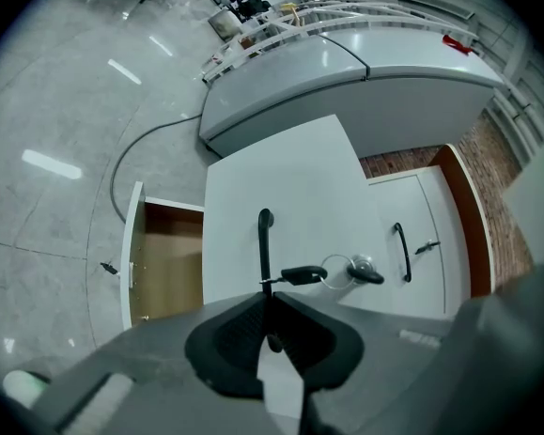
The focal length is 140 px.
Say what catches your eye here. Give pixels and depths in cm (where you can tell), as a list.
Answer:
- black key fob (302, 276): 10.7 cm
- small cabinet door (419, 268)
- black bar handle (264, 235)

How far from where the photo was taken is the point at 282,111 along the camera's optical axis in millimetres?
427

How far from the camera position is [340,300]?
3.86 inches

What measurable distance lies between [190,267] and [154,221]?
0.143 metres

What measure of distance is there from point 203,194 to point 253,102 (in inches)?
14.73

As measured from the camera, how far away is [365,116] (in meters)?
0.438

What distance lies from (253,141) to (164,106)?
376mm

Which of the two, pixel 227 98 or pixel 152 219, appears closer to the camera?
pixel 152 219

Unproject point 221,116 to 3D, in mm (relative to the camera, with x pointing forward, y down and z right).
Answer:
(441, -377, -183)

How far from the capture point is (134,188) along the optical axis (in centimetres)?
16.4

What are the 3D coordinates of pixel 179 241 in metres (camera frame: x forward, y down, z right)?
(0.311, 0.061, -0.229)

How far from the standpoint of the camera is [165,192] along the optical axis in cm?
36.0

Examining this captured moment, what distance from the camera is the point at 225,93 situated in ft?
1.575

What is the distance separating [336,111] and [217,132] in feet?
1.485

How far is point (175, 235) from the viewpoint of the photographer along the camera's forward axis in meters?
0.306

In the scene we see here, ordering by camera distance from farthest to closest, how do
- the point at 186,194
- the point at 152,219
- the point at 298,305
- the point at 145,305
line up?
the point at 186,194 → the point at 152,219 → the point at 145,305 → the point at 298,305

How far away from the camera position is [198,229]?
355mm

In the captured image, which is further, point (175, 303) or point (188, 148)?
point (188, 148)
